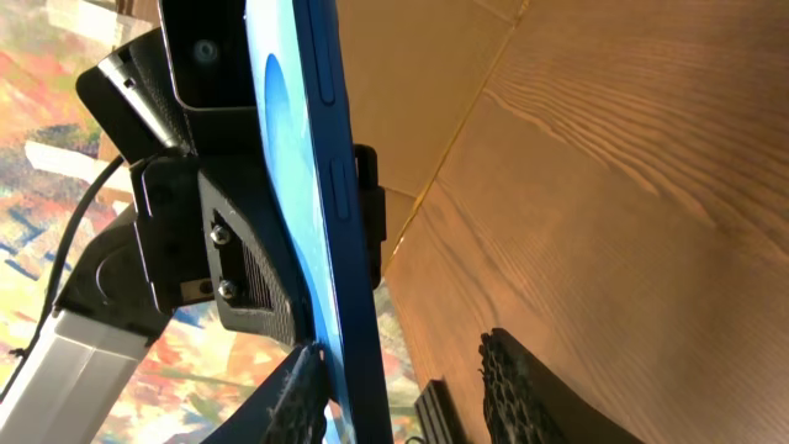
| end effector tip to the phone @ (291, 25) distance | 7.5 cm |
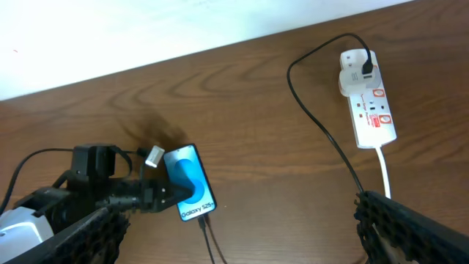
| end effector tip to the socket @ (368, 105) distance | 44.9 cm |
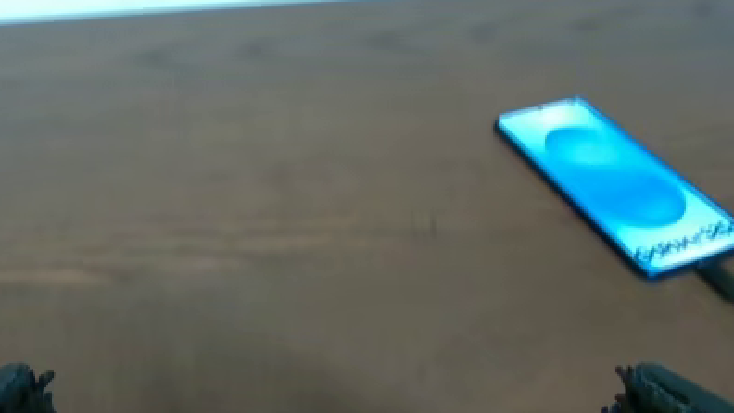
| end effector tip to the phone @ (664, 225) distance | 30.8 cm |
